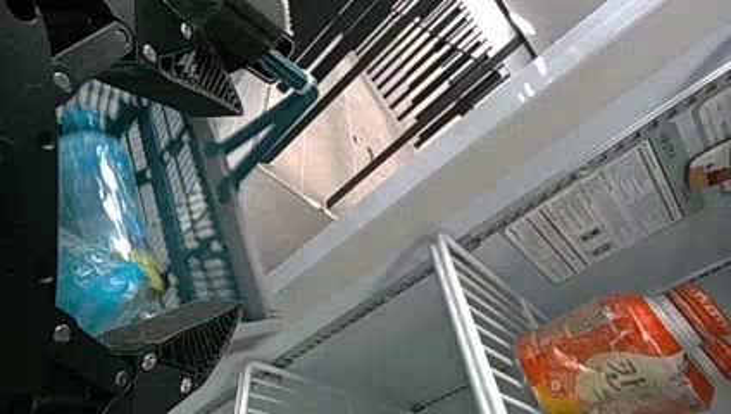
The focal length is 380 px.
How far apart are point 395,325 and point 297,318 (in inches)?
4.64

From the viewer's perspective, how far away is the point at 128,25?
11.5cm

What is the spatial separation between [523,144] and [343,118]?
1.979 meters

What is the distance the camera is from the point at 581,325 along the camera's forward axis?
0.266 m

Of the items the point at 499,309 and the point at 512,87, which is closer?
the point at 512,87

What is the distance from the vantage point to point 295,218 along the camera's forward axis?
1.258 meters

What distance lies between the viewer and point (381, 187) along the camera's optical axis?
34.6 centimetres

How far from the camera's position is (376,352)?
19.28 inches

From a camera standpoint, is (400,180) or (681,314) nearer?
(681,314)

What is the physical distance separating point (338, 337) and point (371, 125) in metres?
2.297

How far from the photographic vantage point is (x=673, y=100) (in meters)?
0.286

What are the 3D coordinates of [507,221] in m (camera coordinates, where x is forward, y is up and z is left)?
(0.352, -0.015, -0.128)

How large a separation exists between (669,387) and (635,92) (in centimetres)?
20.7

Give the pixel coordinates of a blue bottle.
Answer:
[102, 185]

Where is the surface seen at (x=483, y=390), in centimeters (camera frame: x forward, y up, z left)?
(23.2, -11.6, -7.0)

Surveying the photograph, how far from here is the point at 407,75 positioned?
385.7cm

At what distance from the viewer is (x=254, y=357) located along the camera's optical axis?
1.501 ft

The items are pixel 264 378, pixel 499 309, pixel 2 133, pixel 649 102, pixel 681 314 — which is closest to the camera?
pixel 2 133
